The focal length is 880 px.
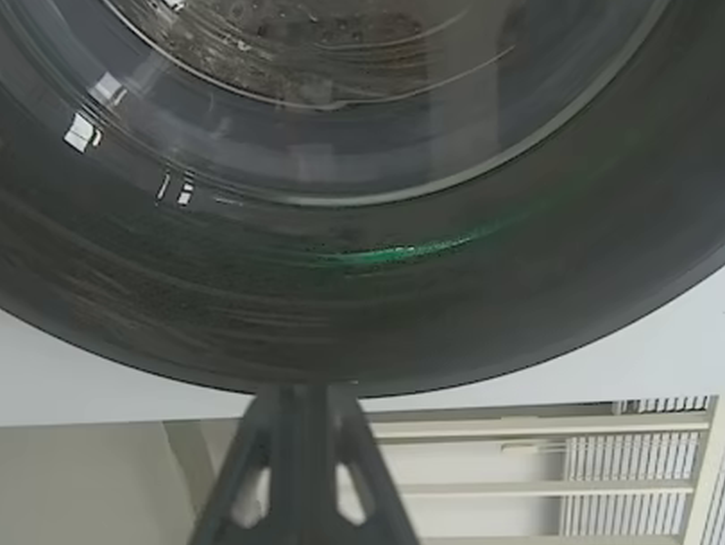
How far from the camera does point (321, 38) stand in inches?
16.95

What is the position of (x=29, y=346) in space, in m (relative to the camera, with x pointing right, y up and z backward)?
(-0.179, -0.040, -0.456)

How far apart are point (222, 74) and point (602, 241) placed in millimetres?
202

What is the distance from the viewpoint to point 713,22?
379mm

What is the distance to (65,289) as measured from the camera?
0.42 metres

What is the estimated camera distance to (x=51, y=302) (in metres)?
0.42

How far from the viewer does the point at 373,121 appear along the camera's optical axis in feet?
1.45

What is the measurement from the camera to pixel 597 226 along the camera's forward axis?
1.378ft

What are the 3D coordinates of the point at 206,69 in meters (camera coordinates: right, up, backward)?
(-0.078, 0.101, -0.436)

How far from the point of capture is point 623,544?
6.150 feet

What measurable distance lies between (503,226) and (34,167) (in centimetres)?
23.1

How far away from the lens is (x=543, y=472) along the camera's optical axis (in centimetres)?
183.0

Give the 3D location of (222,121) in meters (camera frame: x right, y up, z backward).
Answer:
(-0.071, 0.077, -0.443)

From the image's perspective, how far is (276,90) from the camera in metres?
0.44
